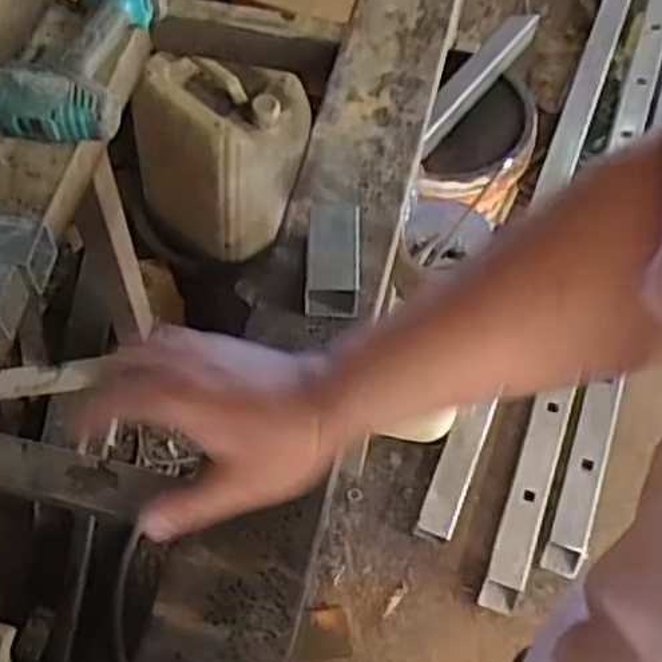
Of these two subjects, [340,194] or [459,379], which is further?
[340,194]

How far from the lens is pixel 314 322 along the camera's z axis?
0.681 metres

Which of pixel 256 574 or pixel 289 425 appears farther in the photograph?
pixel 256 574

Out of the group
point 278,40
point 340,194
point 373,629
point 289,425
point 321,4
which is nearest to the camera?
point 289,425

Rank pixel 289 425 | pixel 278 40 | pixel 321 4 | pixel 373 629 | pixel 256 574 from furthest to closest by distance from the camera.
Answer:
pixel 321 4 > pixel 373 629 > pixel 278 40 > pixel 256 574 > pixel 289 425

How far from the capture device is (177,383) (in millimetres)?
469

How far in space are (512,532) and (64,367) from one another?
77.8 cm

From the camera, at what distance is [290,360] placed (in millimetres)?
508

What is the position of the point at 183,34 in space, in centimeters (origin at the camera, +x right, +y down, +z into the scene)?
(-14.7, -29.3, 86.5)

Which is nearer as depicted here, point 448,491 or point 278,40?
point 278,40

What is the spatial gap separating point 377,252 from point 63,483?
12.29 inches

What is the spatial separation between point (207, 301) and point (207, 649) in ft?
3.634

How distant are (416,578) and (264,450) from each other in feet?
3.306

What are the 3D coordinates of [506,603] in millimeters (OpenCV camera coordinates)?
(277, 434, 1376)

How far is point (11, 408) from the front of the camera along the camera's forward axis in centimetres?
146.0

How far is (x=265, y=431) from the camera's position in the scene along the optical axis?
46.4 centimetres

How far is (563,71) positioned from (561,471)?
906mm

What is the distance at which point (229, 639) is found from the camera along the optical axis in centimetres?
55.9

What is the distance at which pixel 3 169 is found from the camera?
755 mm

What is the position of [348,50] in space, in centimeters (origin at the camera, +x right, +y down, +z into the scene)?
(1.4, -26.1, 83.0)

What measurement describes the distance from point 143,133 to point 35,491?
95.6cm

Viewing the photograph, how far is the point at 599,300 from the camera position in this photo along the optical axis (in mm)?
464

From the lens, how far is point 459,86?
136.8 cm
